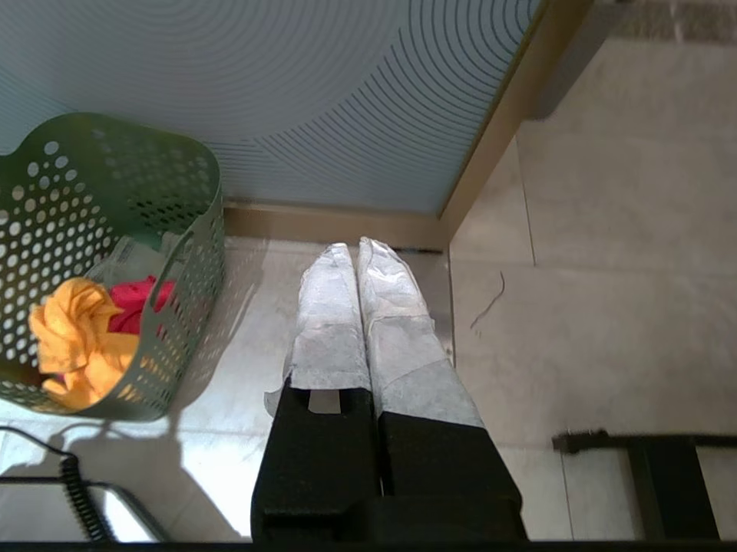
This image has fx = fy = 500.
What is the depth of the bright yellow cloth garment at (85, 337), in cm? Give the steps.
Actual span ≈ 14.6 cm
Edge pixels: (44, 372), (120, 308)
Span in pixels = √((120 − 44)² + (372 − 308)²) = 99 px
Distance = focal length × actual span ÷ span in pixels = 500 × 14.6 ÷ 99 = 73.7 cm
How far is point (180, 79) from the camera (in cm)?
62.0
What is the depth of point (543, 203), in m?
1.038
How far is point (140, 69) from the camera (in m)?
0.609
